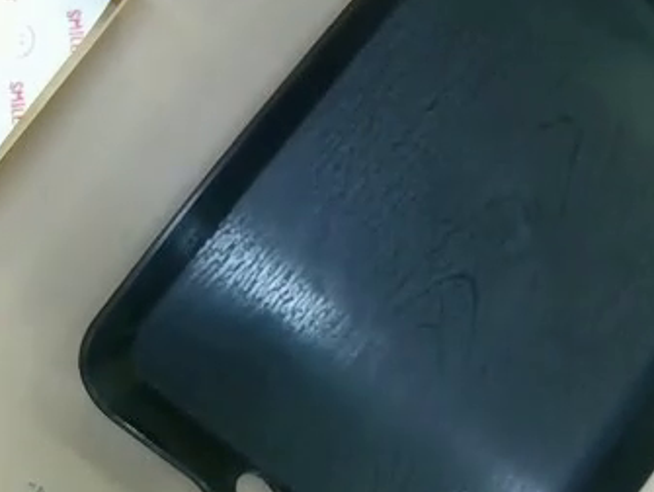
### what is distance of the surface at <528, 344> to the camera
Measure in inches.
14.4

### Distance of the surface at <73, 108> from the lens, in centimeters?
31.8

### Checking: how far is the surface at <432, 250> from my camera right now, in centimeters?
35.3

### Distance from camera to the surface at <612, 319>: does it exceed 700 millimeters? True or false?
false

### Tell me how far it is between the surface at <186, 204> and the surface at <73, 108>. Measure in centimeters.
7.5

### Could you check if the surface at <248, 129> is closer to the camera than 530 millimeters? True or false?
true

